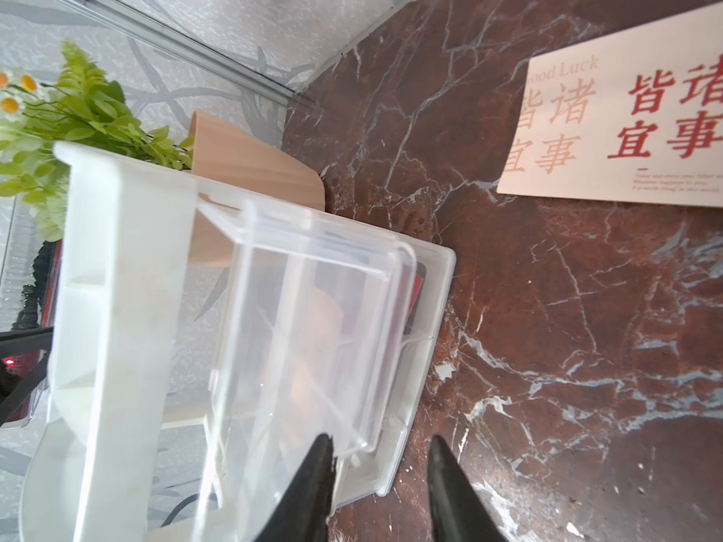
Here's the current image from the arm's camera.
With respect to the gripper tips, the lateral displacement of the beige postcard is 15.8 cm right.
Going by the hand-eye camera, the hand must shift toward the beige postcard up.
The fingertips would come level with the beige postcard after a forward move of 12.2 cm.
